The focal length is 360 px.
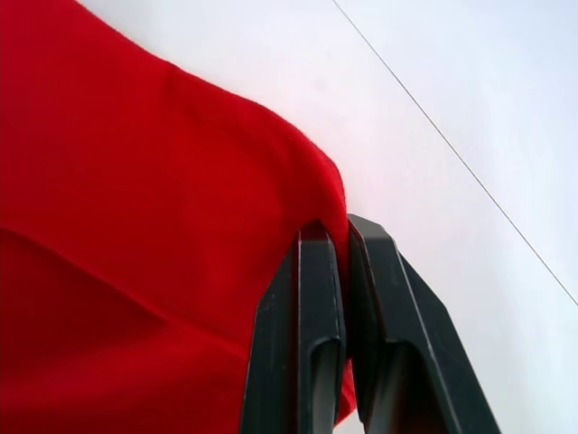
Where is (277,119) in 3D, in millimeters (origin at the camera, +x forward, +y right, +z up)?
(107, -4, 28)

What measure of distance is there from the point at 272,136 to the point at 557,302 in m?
0.148

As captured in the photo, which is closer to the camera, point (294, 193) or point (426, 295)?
point (426, 295)

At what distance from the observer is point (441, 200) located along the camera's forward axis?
151 millimetres

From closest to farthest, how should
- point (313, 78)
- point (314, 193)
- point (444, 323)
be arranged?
point (444, 323)
point (314, 193)
point (313, 78)

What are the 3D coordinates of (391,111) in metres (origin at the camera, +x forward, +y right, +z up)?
(0.159, 0.046, 0.046)

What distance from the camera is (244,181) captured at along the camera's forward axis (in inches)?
4.05

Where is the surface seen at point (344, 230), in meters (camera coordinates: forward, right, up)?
(0.078, 0.012, -0.003)

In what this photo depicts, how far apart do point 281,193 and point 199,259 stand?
0.029 metres

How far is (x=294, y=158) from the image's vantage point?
9.9 centimetres

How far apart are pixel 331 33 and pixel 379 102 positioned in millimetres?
39

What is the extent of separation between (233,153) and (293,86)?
0.041 m

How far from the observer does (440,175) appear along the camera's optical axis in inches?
6.15

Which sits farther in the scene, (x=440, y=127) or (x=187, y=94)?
(x=440, y=127)

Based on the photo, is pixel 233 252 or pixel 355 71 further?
pixel 355 71

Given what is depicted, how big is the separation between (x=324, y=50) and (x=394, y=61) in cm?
4.0

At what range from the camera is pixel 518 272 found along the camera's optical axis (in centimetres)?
15.4

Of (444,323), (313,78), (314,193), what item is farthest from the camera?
(313,78)

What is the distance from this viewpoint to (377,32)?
175 mm

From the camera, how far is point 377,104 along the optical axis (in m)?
0.156

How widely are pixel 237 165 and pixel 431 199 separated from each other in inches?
3.43

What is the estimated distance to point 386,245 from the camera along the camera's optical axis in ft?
0.229

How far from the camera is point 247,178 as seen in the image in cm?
10.3
